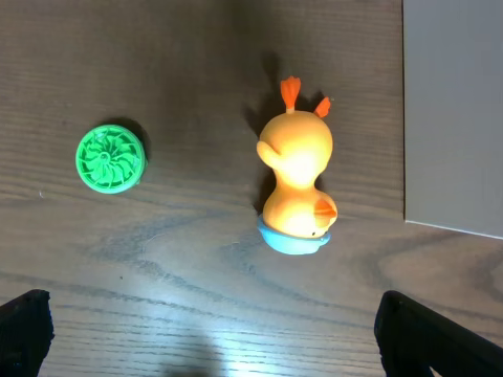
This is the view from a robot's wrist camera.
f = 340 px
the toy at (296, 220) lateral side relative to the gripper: right
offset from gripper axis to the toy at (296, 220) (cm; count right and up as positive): [5.9, -4.9]
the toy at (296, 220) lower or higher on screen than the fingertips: higher
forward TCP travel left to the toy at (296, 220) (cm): 12.9
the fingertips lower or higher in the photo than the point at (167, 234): lower
